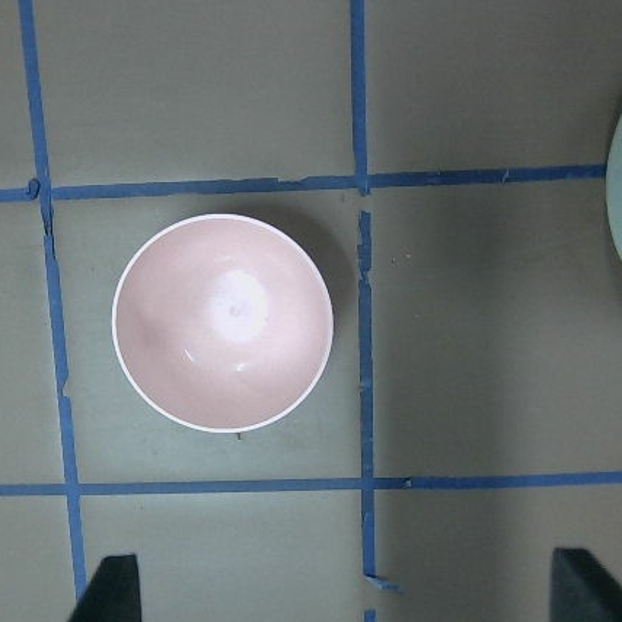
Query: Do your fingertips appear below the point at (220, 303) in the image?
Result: Yes.
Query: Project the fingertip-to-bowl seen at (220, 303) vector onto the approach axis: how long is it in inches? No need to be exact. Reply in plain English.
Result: The along-axis distance from the fingertips to the bowl seen at (220, 303) works out to 14 inches.
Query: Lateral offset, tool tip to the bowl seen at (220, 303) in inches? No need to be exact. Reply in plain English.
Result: The lateral shift required before the jaws line up with the bowl seen at (220, 303) is 3 inches left.
